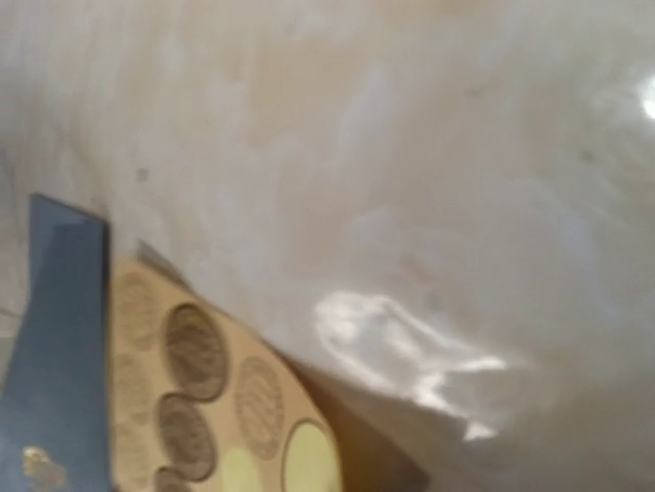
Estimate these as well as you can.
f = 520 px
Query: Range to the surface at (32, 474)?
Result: 19.0 centimeters.
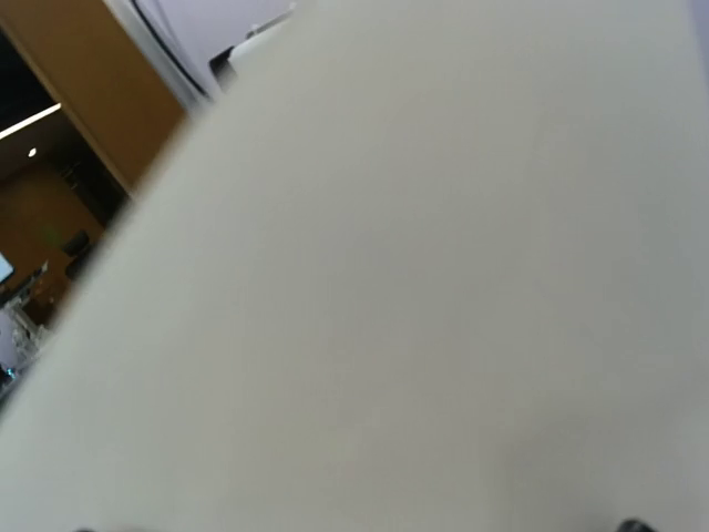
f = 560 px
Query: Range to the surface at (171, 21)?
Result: 70.9 centimeters.
